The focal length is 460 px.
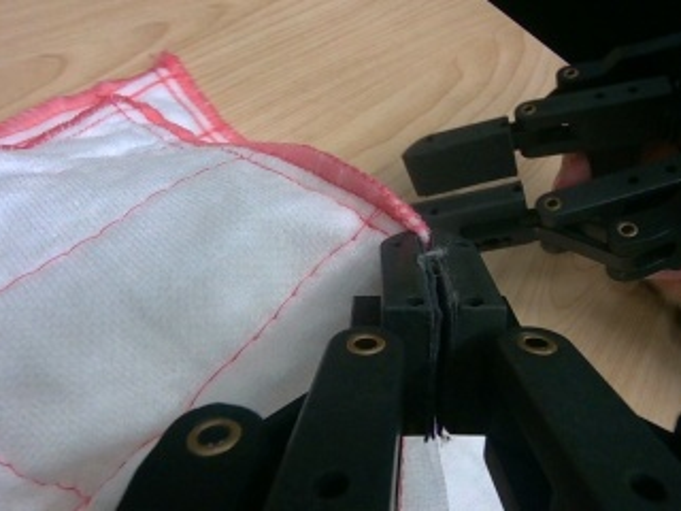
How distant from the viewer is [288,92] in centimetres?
22.6

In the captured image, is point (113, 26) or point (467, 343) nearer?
point (467, 343)

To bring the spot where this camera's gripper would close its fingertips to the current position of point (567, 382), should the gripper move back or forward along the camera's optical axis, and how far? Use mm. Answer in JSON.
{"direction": "back", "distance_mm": 51}

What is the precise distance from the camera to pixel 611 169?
0.537ft

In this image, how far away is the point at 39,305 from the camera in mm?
112

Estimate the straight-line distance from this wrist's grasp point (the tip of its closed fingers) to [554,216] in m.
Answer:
0.049

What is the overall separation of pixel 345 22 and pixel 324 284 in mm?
206

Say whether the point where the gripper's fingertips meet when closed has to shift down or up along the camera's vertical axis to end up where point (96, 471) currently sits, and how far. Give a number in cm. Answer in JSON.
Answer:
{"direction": "down", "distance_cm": 3.9}

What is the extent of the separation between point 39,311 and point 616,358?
21.1 centimetres

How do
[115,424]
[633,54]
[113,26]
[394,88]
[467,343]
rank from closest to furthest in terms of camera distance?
[467,343] → [115,424] → [633,54] → [113,26] → [394,88]

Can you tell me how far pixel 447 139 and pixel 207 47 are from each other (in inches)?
5.24

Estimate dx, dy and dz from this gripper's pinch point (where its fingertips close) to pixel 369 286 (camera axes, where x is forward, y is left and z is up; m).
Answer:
(0.007, 0.012, 0.000)

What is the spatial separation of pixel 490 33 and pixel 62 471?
0.330 meters

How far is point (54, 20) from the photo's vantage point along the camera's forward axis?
210mm

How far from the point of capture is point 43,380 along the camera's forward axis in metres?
0.108

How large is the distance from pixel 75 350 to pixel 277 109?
0.144 metres

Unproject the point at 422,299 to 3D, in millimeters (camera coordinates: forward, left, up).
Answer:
(81, -15, -8)

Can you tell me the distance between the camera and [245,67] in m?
0.227

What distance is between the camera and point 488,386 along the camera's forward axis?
0.077 metres

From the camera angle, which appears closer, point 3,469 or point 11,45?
point 3,469

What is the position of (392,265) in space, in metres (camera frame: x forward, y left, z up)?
(0.093, -0.011, -0.002)

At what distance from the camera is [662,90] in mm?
139

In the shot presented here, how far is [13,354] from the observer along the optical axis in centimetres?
10.9

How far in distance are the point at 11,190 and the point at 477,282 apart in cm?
12.9

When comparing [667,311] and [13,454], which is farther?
[667,311]

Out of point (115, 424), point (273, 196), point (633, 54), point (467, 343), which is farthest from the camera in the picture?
point (633, 54)

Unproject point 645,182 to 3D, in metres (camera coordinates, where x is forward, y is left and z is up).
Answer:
(0.123, -0.087, 0.021)
